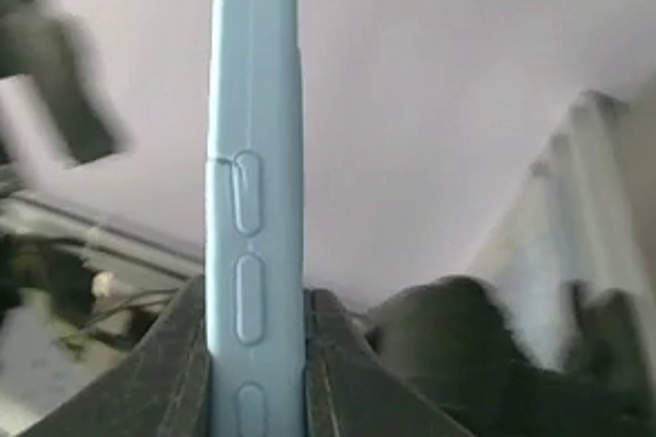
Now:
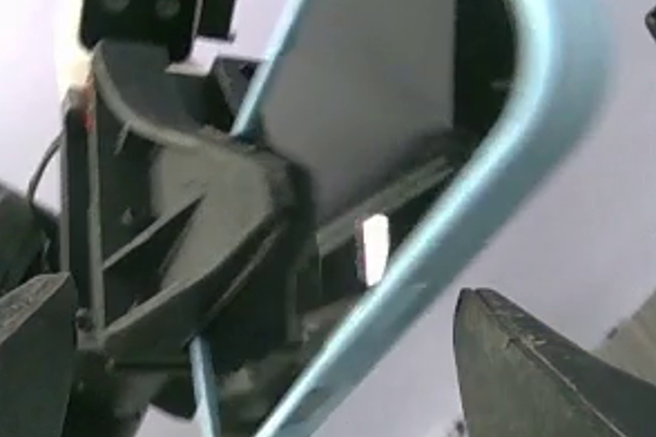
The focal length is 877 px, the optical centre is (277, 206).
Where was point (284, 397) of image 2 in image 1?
moved
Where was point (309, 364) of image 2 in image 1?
moved
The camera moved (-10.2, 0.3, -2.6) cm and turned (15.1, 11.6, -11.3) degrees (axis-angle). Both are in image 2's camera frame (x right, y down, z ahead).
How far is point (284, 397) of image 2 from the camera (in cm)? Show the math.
Same point in image 1: it moved, so can't triangulate
Depth by eye ≈ 17.5 cm
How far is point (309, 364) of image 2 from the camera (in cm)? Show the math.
Same point in image 1: it moved, so can't triangulate
Depth by eye ≈ 16.4 cm
